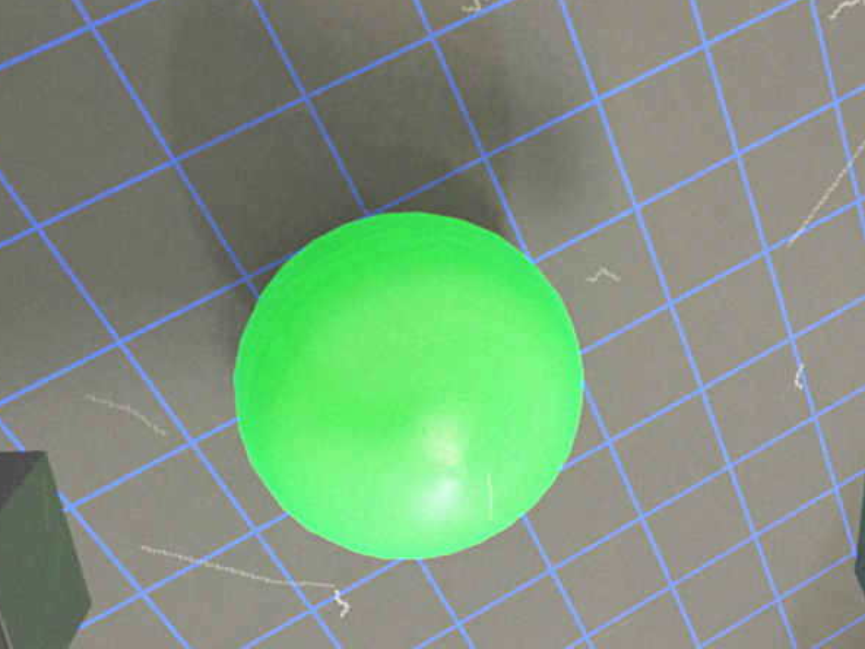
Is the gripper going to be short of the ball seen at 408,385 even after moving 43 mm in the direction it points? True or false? False
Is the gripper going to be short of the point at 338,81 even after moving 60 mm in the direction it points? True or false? True
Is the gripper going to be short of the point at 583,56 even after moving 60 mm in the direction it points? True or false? True
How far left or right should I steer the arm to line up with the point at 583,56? 1.8 cm right.
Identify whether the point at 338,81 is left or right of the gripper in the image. Left, no doubt.
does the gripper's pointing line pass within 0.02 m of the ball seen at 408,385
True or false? True
